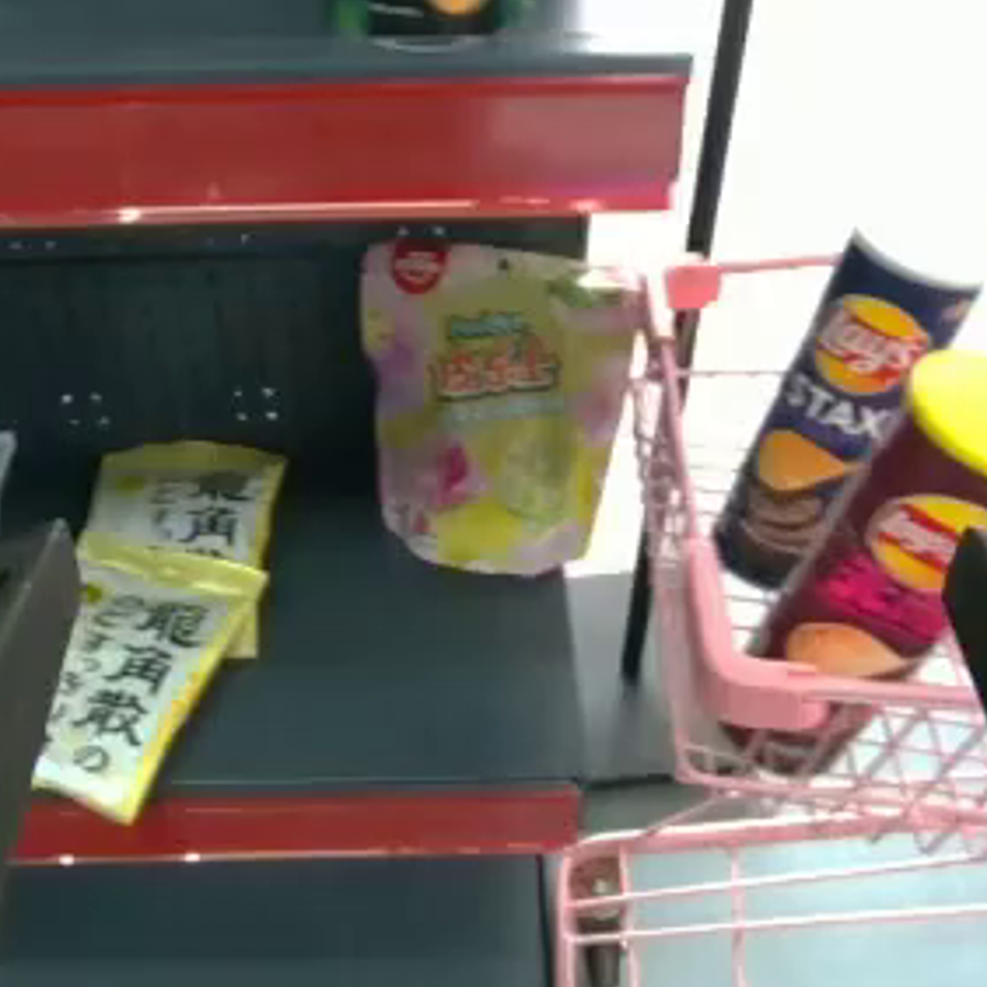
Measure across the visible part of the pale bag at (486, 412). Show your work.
Real size ≈ 20.5 cm
Endpoints: (471, 573), (503, 249)
Size in pixels = √((503 - 471)² + (573 - 249)²) = 326 px
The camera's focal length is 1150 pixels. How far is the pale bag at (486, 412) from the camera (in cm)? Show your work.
Depth = focal length · real size / size in pixels = 1150 · 20.5 / 326 = 72.3 cm
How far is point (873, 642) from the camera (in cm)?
47.9
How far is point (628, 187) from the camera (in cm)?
36.2
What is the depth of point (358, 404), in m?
0.816
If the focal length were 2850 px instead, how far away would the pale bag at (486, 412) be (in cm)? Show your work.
Depth = focal length · real size / size in pixels = 2850 · 20.5 / 326 = 179.2 cm
